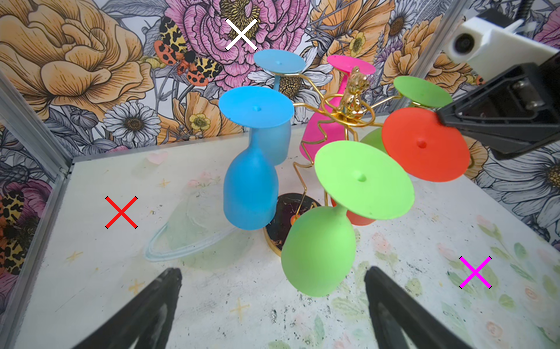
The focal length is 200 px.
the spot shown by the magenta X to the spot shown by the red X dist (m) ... 0.79
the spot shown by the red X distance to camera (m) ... 0.43
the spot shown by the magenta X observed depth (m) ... 0.44
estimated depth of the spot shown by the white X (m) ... 0.49
